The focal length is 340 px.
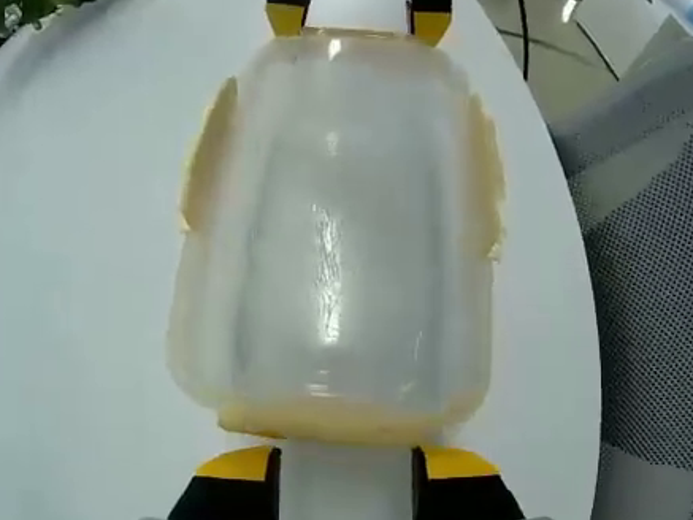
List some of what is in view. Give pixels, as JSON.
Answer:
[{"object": "clear plastic container", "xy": [335, 230]}, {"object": "white table", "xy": [38, 319]}]

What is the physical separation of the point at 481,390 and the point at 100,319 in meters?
0.23

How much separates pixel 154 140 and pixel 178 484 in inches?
9.17

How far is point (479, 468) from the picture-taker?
0.08 metres

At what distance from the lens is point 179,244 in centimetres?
18.6

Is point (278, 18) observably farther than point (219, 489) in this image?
Yes

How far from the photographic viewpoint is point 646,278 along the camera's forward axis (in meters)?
0.18

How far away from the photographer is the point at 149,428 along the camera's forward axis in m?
0.15

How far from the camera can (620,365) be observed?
186mm

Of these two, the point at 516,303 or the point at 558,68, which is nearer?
the point at 516,303

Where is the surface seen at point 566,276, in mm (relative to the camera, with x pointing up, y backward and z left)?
(-8, -181, -140)

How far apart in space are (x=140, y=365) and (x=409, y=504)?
169 mm

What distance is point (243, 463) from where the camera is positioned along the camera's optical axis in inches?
3.41

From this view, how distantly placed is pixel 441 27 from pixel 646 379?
0.27 m

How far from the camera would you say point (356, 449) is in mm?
149

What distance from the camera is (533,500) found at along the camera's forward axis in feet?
0.44

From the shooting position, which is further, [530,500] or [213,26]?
[213,26]

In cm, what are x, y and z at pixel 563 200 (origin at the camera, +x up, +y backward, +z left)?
(4.6, -20.1, -15.3)
